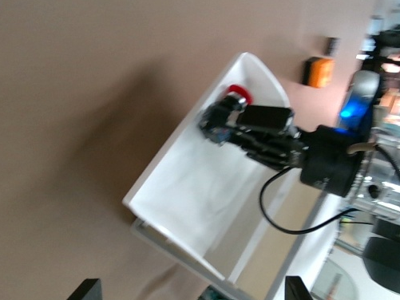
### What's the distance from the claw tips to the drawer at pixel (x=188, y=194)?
28.1 centimetres

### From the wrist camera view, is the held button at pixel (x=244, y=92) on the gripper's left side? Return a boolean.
False

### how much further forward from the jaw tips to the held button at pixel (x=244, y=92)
26.0 centimetres

